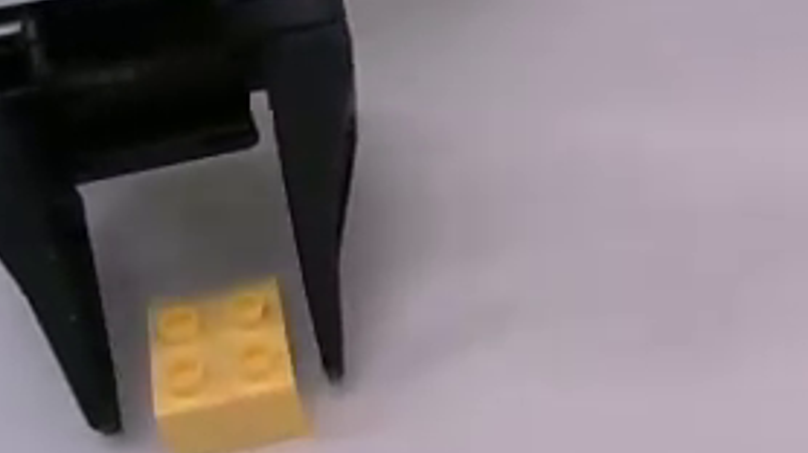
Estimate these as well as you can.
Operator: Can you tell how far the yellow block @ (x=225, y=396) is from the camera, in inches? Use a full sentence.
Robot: From where the picture was taken, the yellow block @ (x=225, y=396) is about 10in away.
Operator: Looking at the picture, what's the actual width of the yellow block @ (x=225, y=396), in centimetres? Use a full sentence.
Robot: To fit around the yellow block @ (x=225, y=396), the fingers should spread 3cm.
